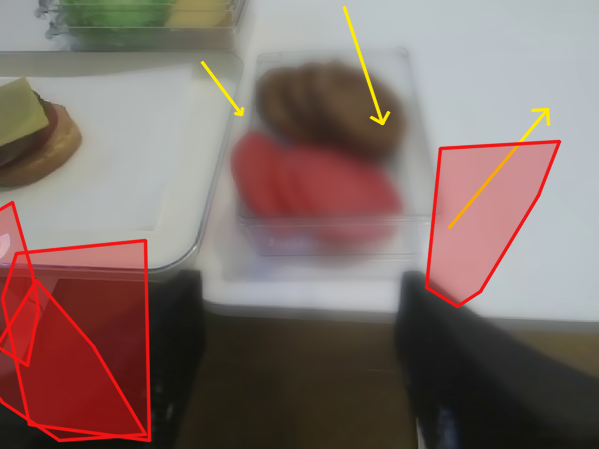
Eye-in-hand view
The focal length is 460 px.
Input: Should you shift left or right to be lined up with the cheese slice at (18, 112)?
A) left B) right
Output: A
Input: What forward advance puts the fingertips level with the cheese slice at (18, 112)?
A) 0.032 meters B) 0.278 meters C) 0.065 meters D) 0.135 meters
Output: B
